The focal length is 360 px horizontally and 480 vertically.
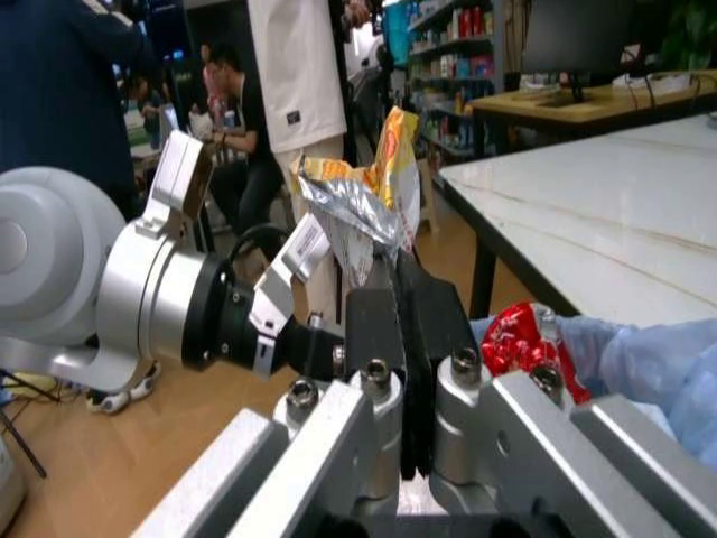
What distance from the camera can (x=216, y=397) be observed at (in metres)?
1.704

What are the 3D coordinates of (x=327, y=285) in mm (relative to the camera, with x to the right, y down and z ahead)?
(-109, 38, 1388)

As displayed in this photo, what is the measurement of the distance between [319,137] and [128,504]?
3.969 ft

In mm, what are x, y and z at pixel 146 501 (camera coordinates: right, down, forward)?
(-761, 623, 1294)

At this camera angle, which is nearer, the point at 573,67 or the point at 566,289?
the point at 566,289

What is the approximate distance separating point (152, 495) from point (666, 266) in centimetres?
155.2

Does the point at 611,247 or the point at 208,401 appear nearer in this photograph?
the point at 611,247

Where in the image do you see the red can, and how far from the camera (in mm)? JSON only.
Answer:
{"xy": [518, 337], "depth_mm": 210}

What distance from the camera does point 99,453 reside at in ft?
5.003

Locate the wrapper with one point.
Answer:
(353, 203)

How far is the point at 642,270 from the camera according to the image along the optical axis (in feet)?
1.242

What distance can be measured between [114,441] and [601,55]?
2.265 m

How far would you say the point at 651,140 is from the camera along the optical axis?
2.458ft

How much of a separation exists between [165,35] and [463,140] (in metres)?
2.231

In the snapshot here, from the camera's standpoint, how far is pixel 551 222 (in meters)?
0.517

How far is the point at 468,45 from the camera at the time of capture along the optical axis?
3023 millimetres

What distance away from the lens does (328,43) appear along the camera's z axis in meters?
1.202

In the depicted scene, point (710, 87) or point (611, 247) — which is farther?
point (710, 87)

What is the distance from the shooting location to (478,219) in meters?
0.634
